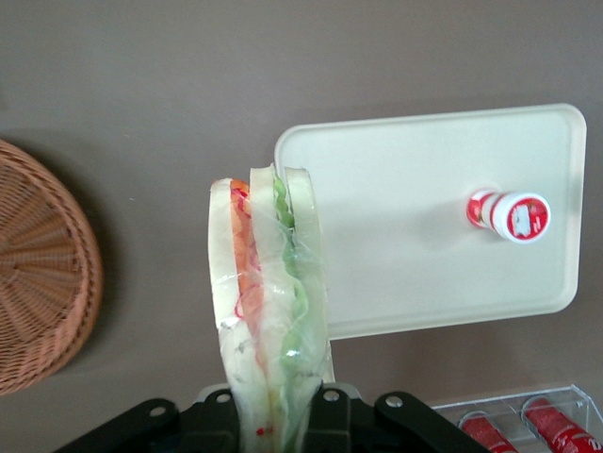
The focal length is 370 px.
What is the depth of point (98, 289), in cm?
38.3
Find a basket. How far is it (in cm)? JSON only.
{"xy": [43, 284], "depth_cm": 41.9}
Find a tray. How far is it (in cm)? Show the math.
Location: (424, 227)
Opposite edges: (428, 115), (445, 325)
Span in the image = √((445 − 428)² + (325 − 115)²) = 211 px
True span ≈ 26.6 cm
Distance from the camera = focal length × true span ÷ span in the image = 370 × 26.6 ÷ 211 = 46.6 cm
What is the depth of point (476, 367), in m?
0.496
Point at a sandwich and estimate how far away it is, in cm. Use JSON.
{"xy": [268, 312], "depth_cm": 13.7}
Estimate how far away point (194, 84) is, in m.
0.404
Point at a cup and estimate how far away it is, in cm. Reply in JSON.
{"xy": [509, 215], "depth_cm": 37.9}
